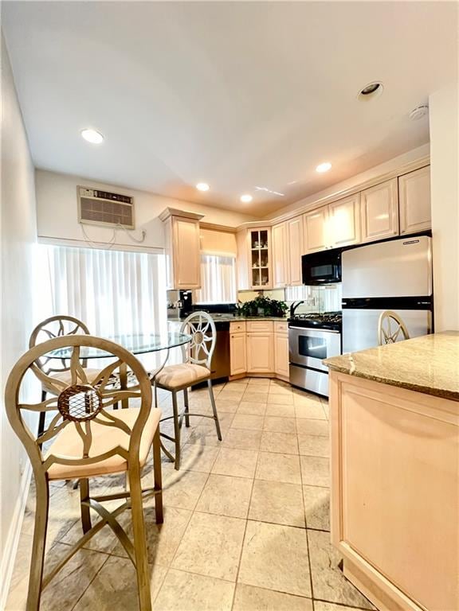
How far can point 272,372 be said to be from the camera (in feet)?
11.7

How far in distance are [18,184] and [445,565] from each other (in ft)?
9.56

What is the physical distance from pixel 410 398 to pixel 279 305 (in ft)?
10.8

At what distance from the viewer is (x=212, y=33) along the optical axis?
4.52ft

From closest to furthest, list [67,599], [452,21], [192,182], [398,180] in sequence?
[67,599], [452,21], [398,180], [192,182]

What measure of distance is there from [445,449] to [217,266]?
367 centimetres

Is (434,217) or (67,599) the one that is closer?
(67,599)

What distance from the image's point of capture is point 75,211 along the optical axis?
9.70 feet

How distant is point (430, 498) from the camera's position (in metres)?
0.74

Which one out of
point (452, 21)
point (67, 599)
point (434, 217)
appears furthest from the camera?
point (434, 217)

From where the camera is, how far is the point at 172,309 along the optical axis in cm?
367

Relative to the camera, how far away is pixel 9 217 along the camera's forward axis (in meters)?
1.44

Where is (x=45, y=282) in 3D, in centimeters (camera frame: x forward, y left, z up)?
(283, 213, 27)

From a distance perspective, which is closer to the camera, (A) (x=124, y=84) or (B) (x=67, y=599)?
(B) (x=67, y=599)

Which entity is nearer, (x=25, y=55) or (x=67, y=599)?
(x=67, y=599)

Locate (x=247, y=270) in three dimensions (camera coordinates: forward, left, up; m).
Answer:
(4.03, -0.30, 0.59)

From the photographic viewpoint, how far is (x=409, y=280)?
6.61 feet

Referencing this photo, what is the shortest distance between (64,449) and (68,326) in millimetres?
2249

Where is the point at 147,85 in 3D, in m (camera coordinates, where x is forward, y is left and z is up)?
(1.69, 0.57, 1.53)

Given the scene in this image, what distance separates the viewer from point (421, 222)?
2.27m

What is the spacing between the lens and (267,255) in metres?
4.00

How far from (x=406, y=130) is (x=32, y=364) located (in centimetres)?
326

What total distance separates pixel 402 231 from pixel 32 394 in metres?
4.02
